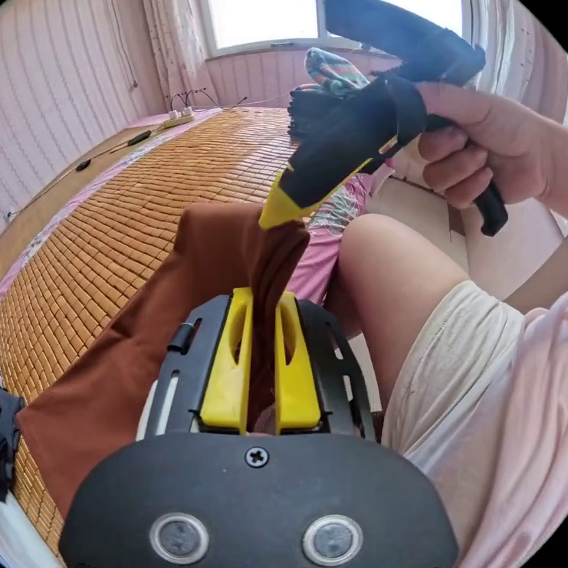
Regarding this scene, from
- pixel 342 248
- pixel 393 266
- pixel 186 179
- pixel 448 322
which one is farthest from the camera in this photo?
pixel 186 179

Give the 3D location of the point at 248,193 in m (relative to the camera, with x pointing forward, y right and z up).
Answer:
(0.650, -0.109, 0.290)

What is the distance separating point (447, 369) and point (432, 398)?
37 mm

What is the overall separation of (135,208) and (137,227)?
0.435ft

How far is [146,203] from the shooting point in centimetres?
67.2

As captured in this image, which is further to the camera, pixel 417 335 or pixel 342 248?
pixel 342 248

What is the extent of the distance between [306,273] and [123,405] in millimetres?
462

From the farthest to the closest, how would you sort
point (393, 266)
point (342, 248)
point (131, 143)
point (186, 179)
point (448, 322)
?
1. point (131, 143)
2. point (186, 179)
3. point (342, 248)
4. point (393, 266)
5. point (448, 322)

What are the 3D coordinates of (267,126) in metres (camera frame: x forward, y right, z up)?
(1.040, -0.074, 0.901)

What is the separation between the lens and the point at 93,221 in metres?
0.647

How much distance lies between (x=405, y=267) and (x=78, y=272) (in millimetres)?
897

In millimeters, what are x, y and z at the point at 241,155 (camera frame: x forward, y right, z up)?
(821, -175, 551)

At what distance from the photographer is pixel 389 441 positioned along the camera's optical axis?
253mm

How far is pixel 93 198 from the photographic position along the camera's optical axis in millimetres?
754

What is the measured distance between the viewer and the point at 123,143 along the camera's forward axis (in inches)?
47.82

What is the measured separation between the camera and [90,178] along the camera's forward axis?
917 millimetres

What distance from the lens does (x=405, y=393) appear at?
25.1 centimetres

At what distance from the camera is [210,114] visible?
131.7 centimetres

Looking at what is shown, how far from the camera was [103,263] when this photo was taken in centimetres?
51.7

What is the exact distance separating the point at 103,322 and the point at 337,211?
0.707 metres

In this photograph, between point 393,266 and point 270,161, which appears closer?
point 393,266

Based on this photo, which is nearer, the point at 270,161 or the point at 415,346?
the point at 415,346
